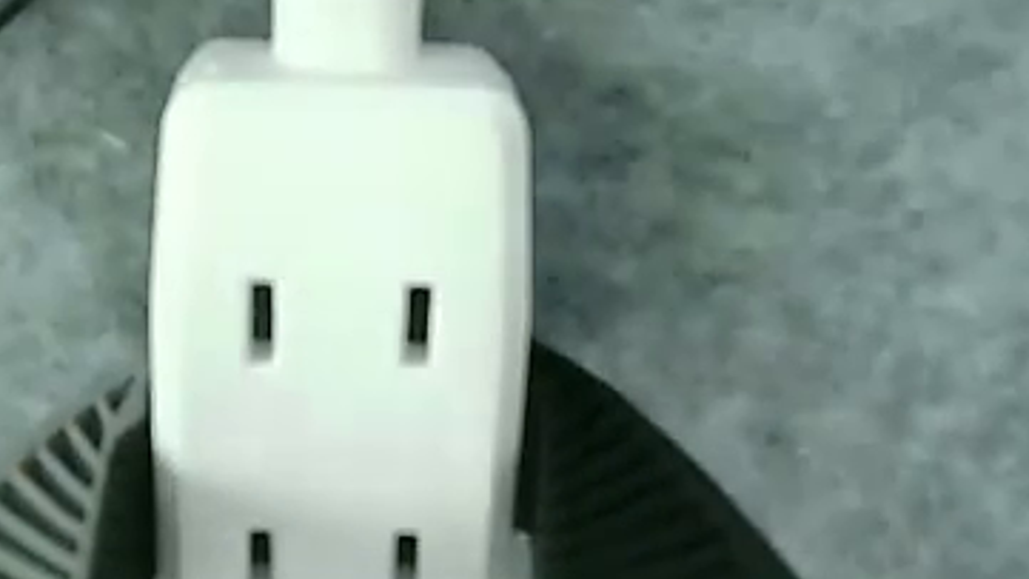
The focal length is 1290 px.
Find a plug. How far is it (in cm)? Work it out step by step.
Location: (343, 161)
Edges: (153, 299), (529, 309)
Apparent span = sqrt((529 - 153)**2 + (309 - 299)**2) = 376 px
Real span ~ 2.9 cm
Depth = focal length * real span / apparent span = 1290 * 2.9 / 376 = 9.9 cm
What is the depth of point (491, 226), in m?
0.10
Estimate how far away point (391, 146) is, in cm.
9.5
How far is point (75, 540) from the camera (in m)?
0.09
